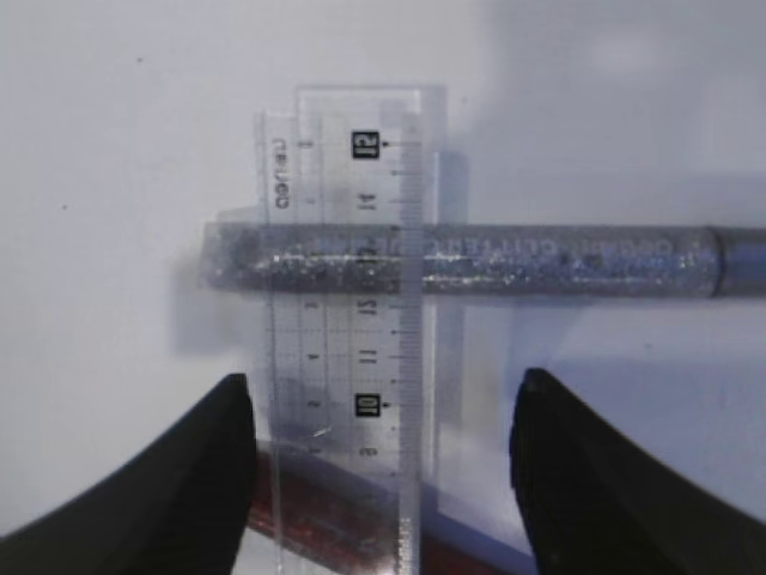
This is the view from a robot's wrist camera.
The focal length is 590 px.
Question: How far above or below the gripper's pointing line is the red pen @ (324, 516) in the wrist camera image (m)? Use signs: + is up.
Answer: -0.029

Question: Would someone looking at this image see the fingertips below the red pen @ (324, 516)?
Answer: no

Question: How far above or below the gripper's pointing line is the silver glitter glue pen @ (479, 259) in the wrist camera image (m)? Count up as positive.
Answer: 0.028

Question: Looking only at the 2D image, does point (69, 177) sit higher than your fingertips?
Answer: yes

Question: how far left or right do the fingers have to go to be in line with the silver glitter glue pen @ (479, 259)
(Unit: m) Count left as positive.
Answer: -0.019

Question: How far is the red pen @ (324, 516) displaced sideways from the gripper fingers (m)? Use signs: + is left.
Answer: 0.012

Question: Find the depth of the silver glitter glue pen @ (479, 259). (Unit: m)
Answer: 0.111

